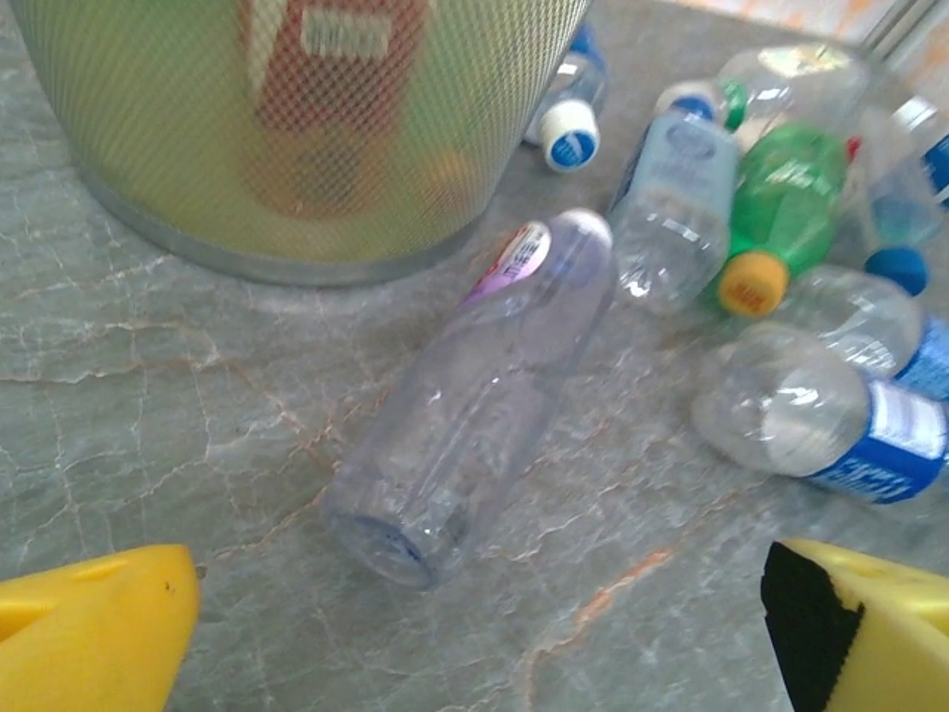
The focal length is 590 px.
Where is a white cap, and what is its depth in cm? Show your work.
Location: (568, 125)
Edges: (562, 102), (576, 167)
Size in the image = sqrt((576 - 562)**2 + (167 - 102)**2) = 66 px
Actual size ~ 3.5 cm
Distance = focal length * actual size / size in the image = 590 * 3.5 / 66 = 31.3 cm
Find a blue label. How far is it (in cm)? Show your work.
Location: (897, 459)
Edges: (863, 499), (908, 391)
Size in the image = sqrt((908 - 863)**2 + (499 - 391)**2) = 117 px
Actual size ~ 5.0 cm
Distance = focal length * actual size / size in the image = 590 * 5.0 / 117 = 25.2 cm
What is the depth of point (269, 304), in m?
0.245
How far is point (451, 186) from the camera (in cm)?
24.1
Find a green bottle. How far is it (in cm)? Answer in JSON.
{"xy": [792, 174], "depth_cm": 31.8}
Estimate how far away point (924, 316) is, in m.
0.276
